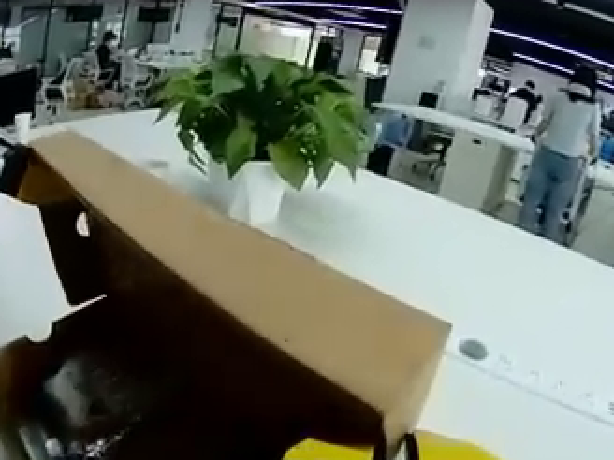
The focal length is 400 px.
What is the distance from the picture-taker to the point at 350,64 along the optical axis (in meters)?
5.76

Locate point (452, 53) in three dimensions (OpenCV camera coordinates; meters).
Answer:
(1.813, -2.380, 4.585)

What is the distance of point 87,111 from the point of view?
426.8 centimetres

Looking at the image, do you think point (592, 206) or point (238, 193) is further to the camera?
point (592, 206)

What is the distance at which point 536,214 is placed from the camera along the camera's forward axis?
2.48 m

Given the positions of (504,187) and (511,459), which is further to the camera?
(504,187)

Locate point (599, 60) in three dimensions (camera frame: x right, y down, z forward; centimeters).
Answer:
(429.7, -271.8, 437.8)

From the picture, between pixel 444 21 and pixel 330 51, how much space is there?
76.39 inches

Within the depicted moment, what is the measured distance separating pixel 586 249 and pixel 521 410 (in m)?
2.94

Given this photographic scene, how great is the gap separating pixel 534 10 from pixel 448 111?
211.7cm

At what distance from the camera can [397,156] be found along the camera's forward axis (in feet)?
14.09

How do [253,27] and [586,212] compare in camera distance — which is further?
[253,27]

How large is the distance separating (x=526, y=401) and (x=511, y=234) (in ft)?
1.93

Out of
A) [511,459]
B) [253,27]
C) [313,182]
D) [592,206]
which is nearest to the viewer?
[511,459]

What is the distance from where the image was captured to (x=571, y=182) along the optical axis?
227.2cm

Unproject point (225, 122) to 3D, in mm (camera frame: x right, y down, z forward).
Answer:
(-133, -168, 600)

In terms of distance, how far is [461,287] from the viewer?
0.61 metres

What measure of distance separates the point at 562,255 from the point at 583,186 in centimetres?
218.3

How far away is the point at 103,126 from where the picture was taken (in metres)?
1.30

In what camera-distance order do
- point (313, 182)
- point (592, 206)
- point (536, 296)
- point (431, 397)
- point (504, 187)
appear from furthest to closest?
point (504, 187) > point (592, 206) > point (313, 182) > point (536, 296) > point (431, 397)

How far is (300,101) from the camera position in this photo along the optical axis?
0.60 meters

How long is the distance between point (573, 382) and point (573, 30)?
20.583 feet

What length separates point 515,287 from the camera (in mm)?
630
